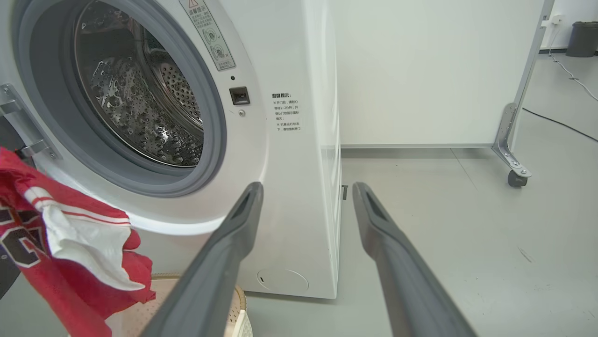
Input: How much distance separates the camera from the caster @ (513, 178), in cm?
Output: around 70 centimeters
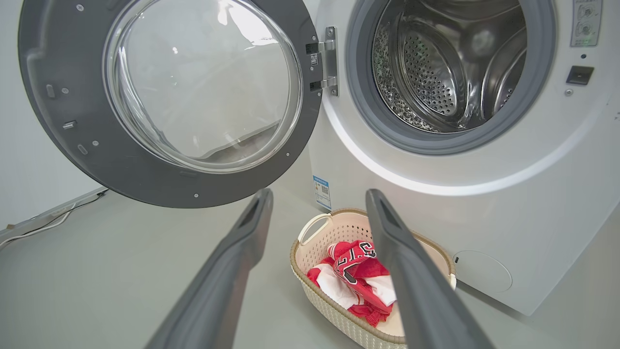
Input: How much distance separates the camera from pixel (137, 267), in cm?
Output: around 66 centimeters
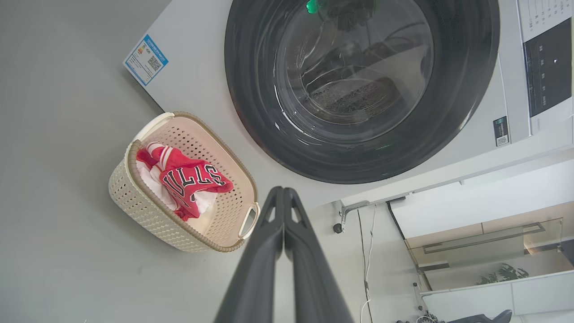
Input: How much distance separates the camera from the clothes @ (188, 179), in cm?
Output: around 39 centimeters
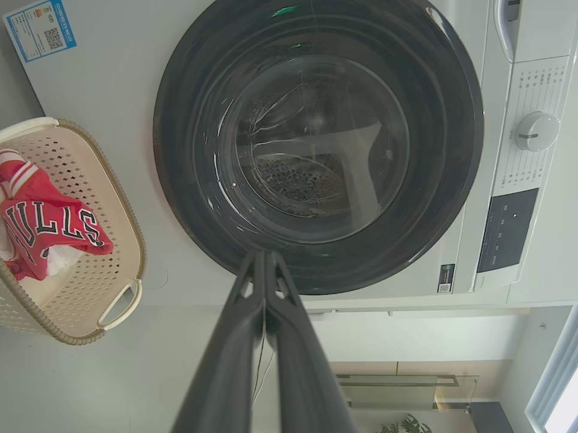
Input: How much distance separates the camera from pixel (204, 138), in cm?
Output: around 42 centimeters
